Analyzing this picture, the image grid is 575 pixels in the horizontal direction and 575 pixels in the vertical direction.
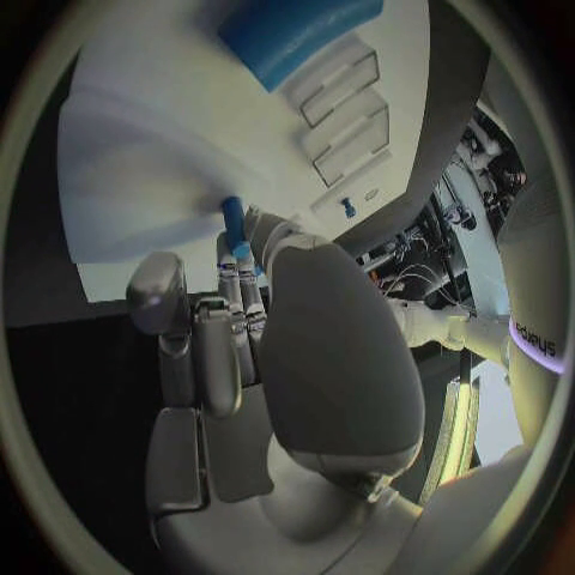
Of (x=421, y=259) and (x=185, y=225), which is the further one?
(x=421, y=259)

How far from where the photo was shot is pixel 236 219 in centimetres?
11.2

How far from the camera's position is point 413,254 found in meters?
1.119

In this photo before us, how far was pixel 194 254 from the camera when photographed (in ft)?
0.566

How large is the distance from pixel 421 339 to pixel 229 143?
0.581 m

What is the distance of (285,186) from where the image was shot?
0.480 ft

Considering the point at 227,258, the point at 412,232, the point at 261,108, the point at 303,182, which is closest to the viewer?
the point at 261,108

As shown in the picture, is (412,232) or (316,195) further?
(412,232)

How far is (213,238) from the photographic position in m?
0.166

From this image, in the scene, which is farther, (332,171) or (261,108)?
(332,171)

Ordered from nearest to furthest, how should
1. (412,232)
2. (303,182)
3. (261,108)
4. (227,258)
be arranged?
(261,108)
(227,258)
(303,182)
(412,232)

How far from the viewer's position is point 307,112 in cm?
7.6

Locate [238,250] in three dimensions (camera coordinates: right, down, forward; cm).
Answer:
(-3.0, -1.9, 10.7)

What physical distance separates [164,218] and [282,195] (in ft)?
0.366

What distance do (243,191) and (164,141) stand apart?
0.242ft

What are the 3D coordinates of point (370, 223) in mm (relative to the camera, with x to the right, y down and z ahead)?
(204, -119, 339)

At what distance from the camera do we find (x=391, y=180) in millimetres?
196

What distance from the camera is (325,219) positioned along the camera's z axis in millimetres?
228

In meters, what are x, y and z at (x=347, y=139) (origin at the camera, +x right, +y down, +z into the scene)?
(0.049, -0.089, 0.098)

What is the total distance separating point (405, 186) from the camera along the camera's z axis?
231 mm

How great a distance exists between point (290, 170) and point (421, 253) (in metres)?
1.490

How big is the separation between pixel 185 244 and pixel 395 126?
23.9 cm
